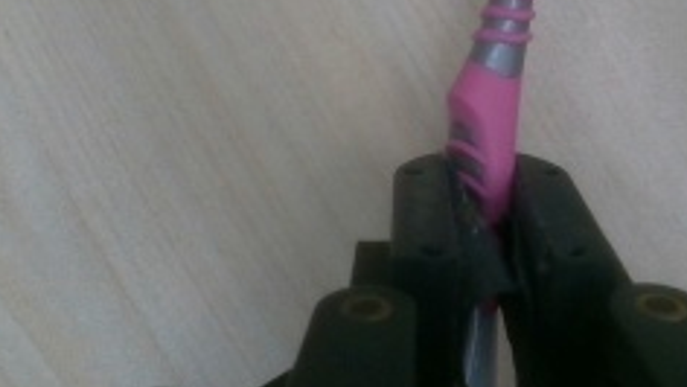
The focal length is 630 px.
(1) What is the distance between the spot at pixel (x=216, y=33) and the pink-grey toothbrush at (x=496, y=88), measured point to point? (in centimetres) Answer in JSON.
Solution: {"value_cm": 5.9}
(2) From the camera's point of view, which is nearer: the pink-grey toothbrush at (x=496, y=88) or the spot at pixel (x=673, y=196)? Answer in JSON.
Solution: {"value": "pink-grey toothbrush at (x=496, y=88)"}
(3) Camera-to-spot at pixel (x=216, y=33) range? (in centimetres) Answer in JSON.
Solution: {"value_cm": 12.2}
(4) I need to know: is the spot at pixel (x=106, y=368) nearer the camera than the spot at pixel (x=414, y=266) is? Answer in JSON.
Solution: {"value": false}
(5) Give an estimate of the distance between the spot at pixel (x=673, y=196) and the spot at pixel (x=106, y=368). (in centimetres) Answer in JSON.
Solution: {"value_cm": 11.8}
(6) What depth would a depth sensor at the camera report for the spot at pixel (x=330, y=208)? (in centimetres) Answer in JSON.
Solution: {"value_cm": 12.5}
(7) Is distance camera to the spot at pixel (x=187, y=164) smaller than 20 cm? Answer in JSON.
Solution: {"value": true}
